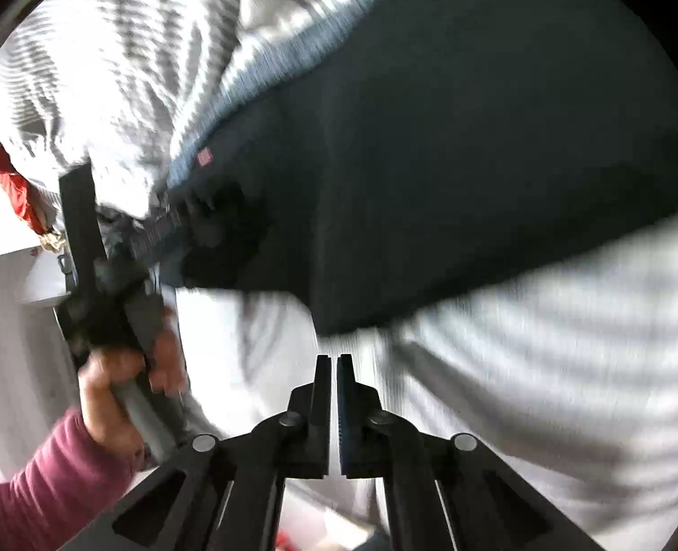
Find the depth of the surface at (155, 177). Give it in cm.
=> 40.5 centimeters
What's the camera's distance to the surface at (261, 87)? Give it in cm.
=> 16.1 centimeters
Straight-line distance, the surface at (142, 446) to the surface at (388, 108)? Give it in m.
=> 0.240 meters
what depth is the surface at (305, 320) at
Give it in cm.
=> 16.1 centimeters
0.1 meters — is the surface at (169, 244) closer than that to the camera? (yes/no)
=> no
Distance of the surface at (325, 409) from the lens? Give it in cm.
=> 8.5 centimeters
